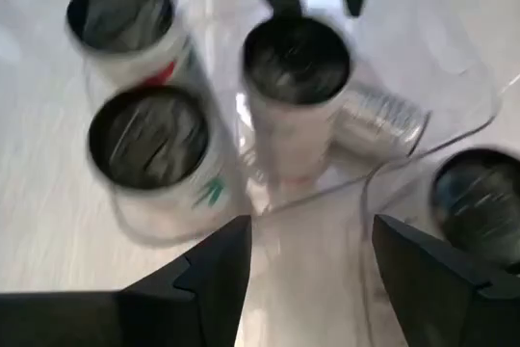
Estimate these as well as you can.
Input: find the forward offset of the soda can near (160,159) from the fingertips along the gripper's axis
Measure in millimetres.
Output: Still 39 mm.
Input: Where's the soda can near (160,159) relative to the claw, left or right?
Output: Looks like left.
